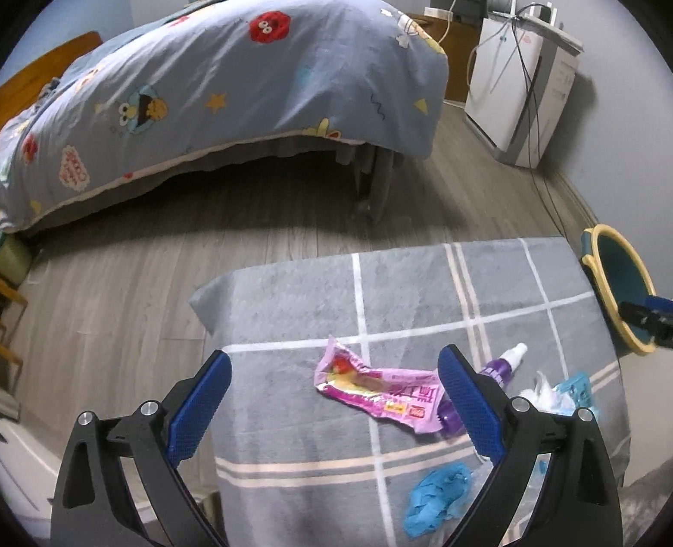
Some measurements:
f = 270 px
Query: How far does the camera sit from the grey rug seen at (292, 303)? Measure in centimeters.
Result: 26.9 cm
Query: What's the range from the camera to the purple spray bottle seen at (499, 366)? Measure in centimeters.
Result: 20.7 cm
Query: The blue cartoon quilt seen at (215, 92) or the wood floor seen at (120, 295): which one is nearer the camera?
Result: The blue cartoon quilt
Query: distance camera the pink snack wrapper seen at (374, 387)
Measure in centimeters.
Result: 21.1 cm
